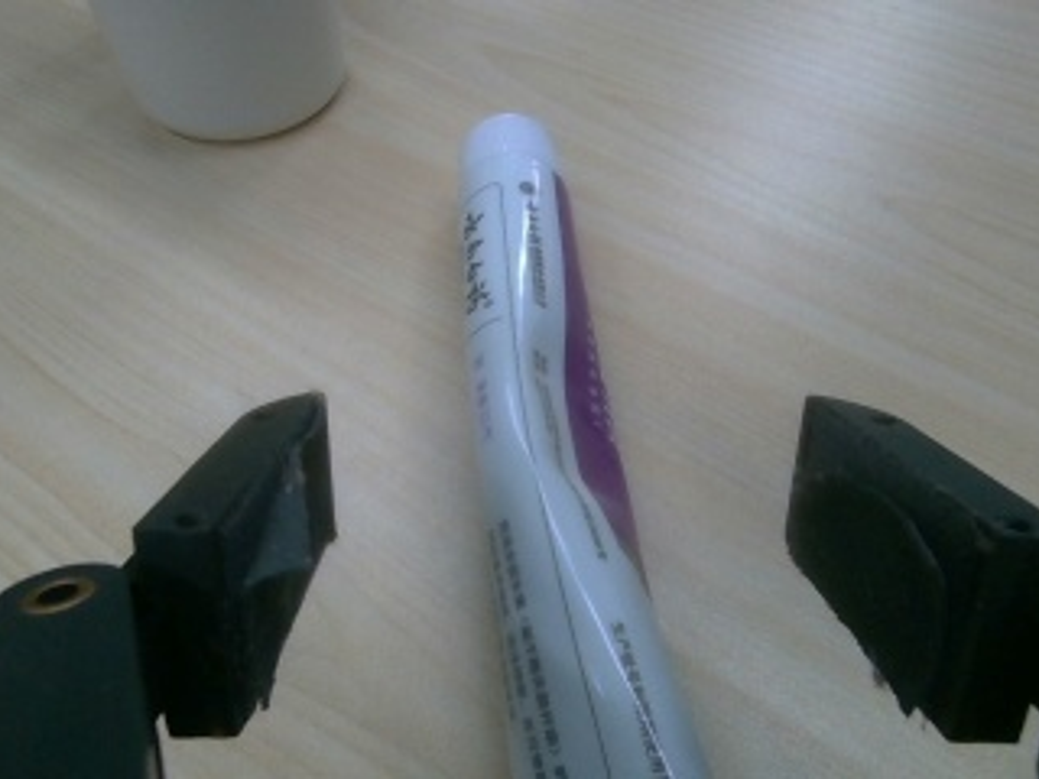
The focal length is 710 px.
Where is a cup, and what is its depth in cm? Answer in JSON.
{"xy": [232, 63], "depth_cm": 20.2}
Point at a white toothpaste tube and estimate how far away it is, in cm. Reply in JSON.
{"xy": [595, 702], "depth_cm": 10.1}
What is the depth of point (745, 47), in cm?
25.9
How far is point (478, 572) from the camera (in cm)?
14.5
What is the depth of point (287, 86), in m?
0.21
